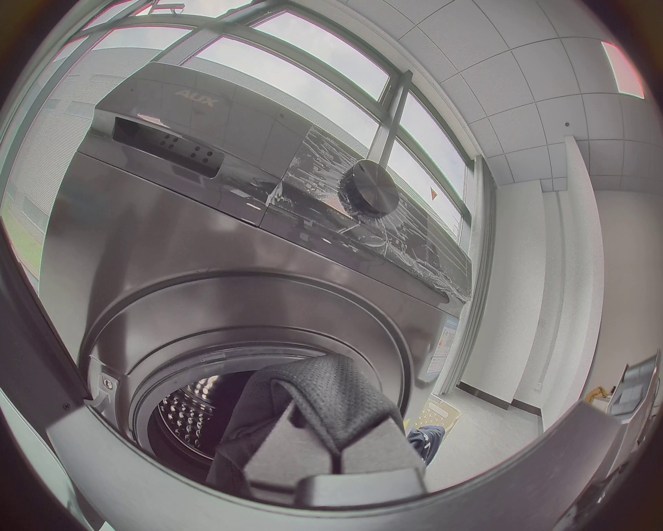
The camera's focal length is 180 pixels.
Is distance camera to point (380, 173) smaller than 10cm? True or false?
False.
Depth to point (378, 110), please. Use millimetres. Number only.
1086
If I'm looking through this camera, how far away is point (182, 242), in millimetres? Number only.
108
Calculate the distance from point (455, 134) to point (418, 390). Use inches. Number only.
106.1
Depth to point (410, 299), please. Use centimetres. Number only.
21.3
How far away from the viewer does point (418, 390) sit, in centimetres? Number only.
25.3
